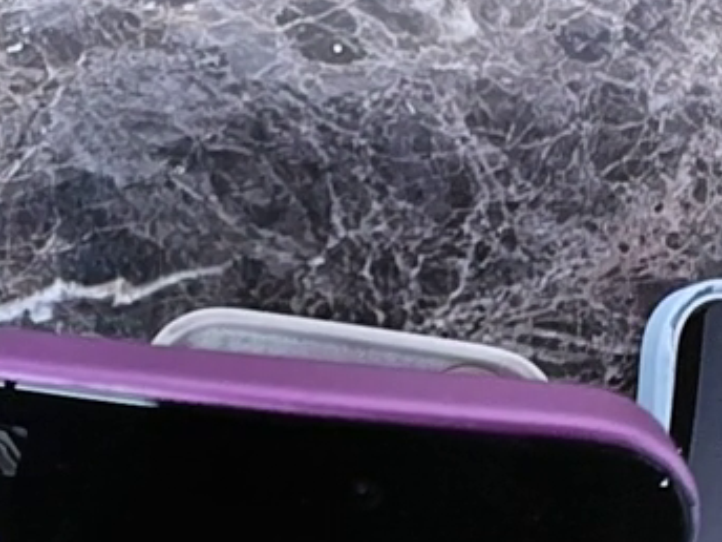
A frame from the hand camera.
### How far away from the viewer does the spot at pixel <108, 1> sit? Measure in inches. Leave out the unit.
5.7

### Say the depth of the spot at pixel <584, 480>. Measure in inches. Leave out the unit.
2.2

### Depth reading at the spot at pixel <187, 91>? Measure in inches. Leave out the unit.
5.6

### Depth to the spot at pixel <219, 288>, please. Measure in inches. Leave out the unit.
5.3

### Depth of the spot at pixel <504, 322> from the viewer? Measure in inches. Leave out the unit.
5.4

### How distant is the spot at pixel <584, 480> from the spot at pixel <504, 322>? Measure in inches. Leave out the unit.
3.2

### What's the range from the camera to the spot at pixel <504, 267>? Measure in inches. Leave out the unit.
5.4

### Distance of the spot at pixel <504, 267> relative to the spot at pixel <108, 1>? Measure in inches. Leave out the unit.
4.0

